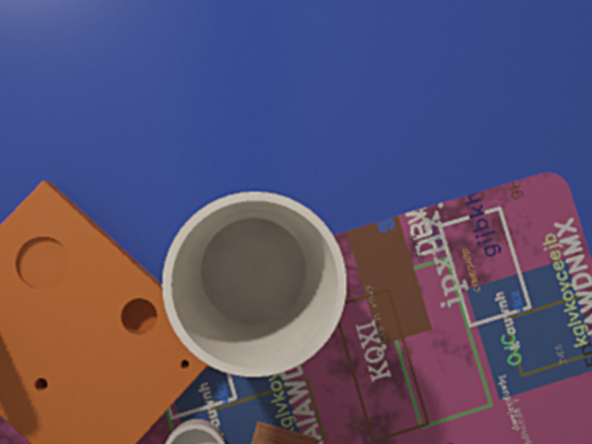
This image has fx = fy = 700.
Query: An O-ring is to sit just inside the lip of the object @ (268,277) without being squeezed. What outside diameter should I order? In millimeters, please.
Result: 64 mm.
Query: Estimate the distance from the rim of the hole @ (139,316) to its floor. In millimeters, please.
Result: 13 mm.
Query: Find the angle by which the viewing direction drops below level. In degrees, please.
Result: 86°.
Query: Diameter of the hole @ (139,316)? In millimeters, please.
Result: 18 mm.
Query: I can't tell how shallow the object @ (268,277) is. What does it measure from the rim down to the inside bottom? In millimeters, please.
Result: 84 mm.
